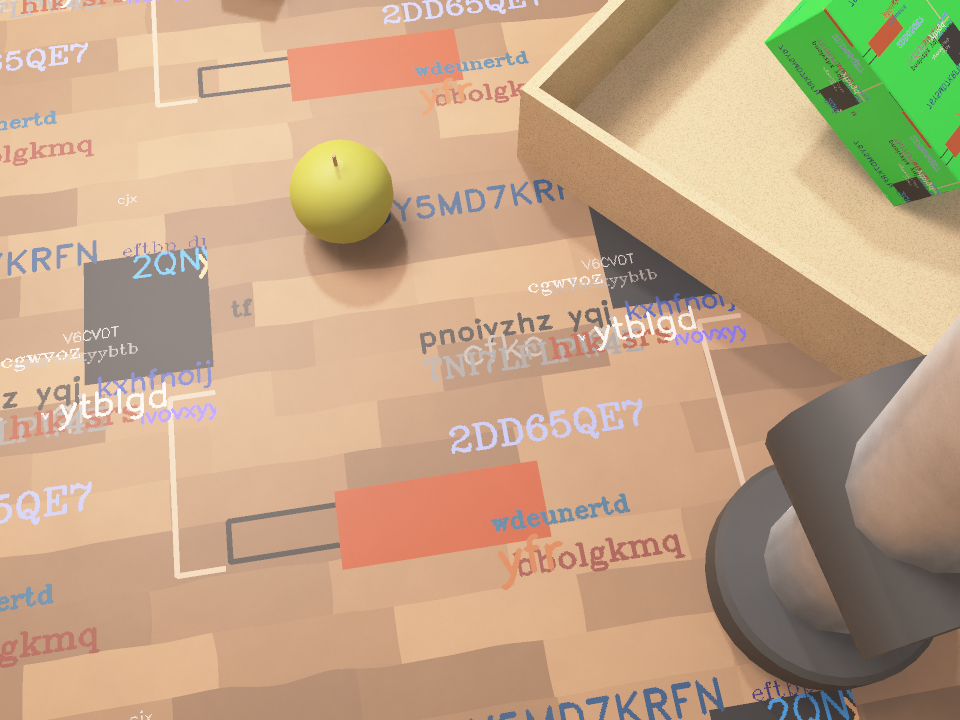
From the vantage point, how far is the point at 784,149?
72.5 centimetres

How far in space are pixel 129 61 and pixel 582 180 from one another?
35.4 centimetres

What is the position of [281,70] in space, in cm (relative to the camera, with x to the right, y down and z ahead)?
(-14.8, -21.6, 75.6)

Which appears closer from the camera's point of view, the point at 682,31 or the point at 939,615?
the point at 939,615

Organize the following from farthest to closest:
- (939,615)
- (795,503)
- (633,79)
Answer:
(633,79), (795,503), (939,615)

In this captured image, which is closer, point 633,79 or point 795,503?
point 795,503

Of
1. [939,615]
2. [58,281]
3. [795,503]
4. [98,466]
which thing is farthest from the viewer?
[58,281]

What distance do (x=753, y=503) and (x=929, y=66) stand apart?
0.999ft

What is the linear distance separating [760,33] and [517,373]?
1.101 ft

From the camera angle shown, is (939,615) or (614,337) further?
(614,337)

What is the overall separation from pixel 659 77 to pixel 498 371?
0.868ft

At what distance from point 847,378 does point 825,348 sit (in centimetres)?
2.7

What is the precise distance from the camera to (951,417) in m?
0.312

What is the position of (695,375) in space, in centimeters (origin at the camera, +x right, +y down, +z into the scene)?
(14.0, 1.0, 65.8)

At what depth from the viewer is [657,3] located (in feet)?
2.439

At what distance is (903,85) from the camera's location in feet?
2.089

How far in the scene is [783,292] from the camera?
630 millimetres

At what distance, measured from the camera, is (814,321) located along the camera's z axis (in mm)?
631

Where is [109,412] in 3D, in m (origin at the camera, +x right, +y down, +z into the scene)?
(-0.236, 0.033, 0.647)

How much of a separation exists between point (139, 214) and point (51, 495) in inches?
8.01

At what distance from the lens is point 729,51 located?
760mm

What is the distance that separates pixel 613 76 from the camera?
751 millimetres

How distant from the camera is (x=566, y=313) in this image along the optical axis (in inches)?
26.61
